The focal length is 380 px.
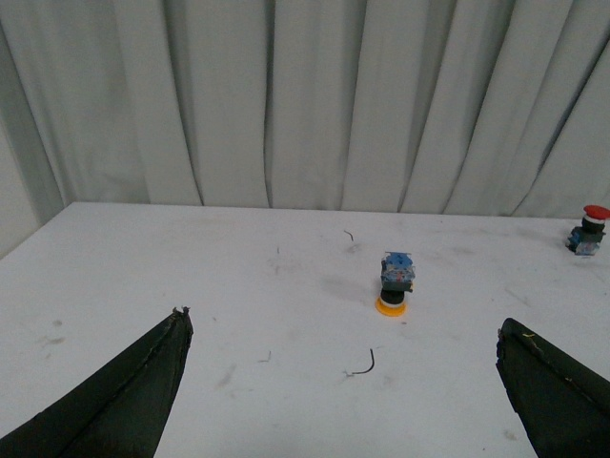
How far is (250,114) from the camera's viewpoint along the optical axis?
1.939ft

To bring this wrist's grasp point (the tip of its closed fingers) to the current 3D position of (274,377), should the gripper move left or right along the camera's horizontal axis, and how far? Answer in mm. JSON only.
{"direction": "left", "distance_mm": 42}

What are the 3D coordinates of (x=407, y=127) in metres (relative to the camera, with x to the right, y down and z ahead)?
(0.160, -0.169, 0.598)

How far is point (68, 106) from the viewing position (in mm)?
592

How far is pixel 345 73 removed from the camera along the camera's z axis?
1.829 feet

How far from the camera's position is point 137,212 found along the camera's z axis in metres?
0.68

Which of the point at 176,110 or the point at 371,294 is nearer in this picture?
the point at 371,294

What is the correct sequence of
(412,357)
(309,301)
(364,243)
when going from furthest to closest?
(364,243) > (309,301) > (412,357)

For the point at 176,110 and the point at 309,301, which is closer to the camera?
the point at 309,301

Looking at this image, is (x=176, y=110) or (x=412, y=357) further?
(x=176, y=110)

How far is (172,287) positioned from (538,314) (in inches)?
18.95

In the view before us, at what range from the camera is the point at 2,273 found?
0.52 m

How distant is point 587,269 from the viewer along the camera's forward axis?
0.58m

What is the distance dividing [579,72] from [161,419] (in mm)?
690

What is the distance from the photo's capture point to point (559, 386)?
0.256ft

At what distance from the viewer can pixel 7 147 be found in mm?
554

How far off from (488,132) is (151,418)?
25.16 inches

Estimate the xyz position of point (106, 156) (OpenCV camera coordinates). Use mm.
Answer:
(-344, -135, 651)

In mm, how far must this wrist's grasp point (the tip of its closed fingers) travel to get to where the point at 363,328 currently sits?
370

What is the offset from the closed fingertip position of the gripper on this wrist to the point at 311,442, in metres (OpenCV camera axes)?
(-0.004, 0.161, 0.231)

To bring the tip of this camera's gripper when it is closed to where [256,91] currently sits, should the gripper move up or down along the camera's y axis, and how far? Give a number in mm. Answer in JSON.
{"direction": "up", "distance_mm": 237}

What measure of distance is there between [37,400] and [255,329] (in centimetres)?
22.0

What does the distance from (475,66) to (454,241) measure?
0.27m

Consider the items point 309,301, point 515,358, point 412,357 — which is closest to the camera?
point 515,358

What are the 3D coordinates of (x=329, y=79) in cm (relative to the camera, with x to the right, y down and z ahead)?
(3.4, -22.8, 55.9)

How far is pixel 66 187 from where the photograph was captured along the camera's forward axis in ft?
2.23

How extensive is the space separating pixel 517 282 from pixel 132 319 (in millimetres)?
523
